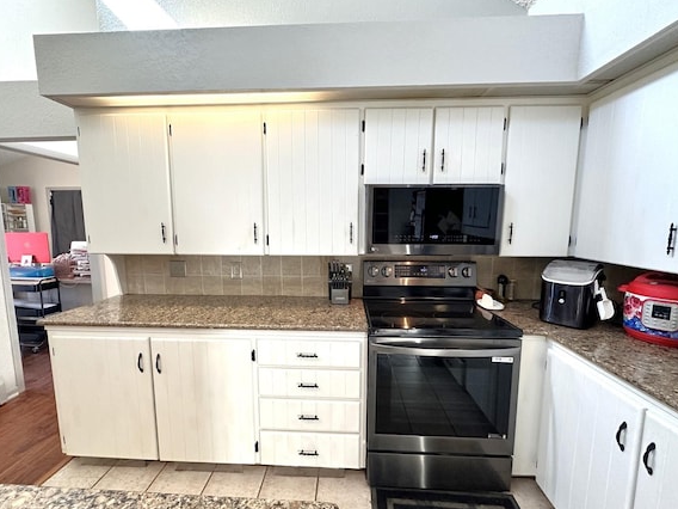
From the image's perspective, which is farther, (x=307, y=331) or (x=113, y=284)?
(x=113, y=284)

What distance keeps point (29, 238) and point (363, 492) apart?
17.7 feet

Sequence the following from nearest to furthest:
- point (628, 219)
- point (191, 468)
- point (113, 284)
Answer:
point (628, 219)
point (191, 468)
point (113, 284)

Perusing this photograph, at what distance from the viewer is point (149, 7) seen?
7.11 ft

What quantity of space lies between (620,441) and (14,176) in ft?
25.7

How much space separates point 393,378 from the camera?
1712mm

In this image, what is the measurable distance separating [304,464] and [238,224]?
147 centimetres

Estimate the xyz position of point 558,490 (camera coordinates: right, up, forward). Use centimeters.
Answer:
(106, -114, 157)

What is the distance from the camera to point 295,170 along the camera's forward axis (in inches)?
77.4

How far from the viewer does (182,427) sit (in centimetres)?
180

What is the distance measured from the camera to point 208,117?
1.94 meters

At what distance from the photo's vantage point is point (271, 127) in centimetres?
194

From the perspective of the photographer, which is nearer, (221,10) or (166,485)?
(166,485)

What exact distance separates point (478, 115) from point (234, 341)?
1.90m

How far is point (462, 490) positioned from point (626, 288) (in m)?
1.34

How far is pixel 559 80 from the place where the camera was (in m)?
1.70

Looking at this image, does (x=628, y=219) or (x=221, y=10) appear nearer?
(x=628, y=219)

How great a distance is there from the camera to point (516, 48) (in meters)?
1.68

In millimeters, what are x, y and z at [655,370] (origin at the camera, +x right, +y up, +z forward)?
(1202, -444, 1253)

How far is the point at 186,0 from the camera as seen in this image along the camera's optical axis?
7.03ft

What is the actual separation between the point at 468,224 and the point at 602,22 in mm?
1068

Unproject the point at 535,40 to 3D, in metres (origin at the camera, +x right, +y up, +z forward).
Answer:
(0.99, 1.08, 1.68)

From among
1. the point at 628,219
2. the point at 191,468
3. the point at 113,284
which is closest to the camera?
the point at 628,219
